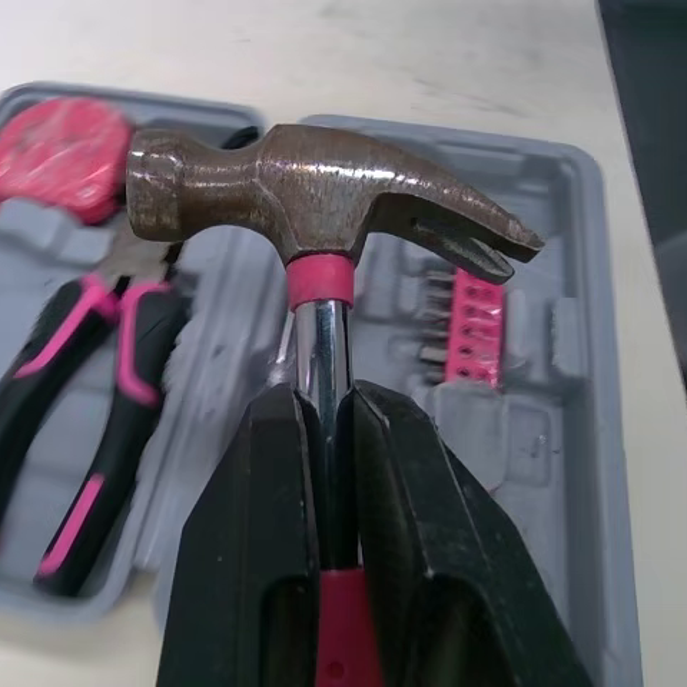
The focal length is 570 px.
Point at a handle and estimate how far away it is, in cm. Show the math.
Pixel: (153, 311)
Endpoints: (68, 594), (162, 284)
Size in pixels = √((162 - 68)² + (594 - 284)²) = 324 px
Physical size ≈ 9.5 cm
Distance = focal length × physical size / size in pixels = 570 × 9.5 / 324 = 16.7 cm
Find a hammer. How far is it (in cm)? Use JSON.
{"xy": [312, 186], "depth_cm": 10.3}
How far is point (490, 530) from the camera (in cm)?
6.2
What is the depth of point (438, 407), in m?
0.169
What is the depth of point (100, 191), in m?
0.212
